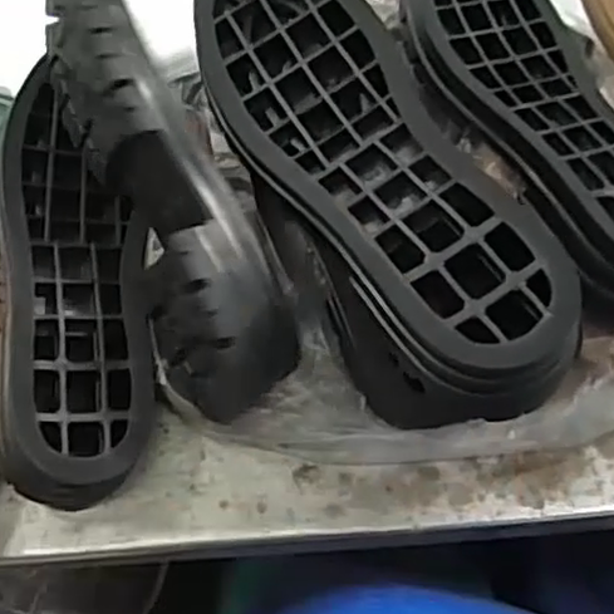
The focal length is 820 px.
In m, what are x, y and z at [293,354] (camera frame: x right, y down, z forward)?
(-0.008, 0.022, 0.405)

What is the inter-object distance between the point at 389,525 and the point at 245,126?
22.3 centimetres

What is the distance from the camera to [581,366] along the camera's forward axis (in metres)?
0.46

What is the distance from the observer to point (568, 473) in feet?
1.57

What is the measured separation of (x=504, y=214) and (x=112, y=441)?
0.699ft

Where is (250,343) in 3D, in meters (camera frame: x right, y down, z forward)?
(-0.027, 0.016, 0.384)

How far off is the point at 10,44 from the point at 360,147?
298 mm

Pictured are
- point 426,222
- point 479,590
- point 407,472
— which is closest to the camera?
point 426,222

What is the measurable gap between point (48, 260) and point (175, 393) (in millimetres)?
96

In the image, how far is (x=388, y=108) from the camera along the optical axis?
39.3 centimetres

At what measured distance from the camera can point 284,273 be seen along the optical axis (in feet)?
1.45

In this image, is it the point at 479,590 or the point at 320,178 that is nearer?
the point at 320,178

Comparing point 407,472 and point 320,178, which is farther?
point 407,472

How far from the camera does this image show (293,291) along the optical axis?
0.44 meters

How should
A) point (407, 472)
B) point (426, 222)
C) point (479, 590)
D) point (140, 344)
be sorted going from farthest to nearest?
point (479, 590)
point (407, 472)
point (140, 344)
point (426, 222)

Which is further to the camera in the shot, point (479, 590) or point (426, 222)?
point (479, 590)

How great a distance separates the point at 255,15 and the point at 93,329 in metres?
0.18

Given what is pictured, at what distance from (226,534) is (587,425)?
0.679 ft

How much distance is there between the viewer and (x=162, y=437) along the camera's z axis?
1.480 ft

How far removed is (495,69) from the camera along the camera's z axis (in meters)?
0.47

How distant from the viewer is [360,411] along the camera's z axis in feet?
1.51

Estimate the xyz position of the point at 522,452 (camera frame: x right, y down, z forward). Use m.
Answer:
(0.117, 0.078, 0.482)

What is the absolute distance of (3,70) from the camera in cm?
53.3
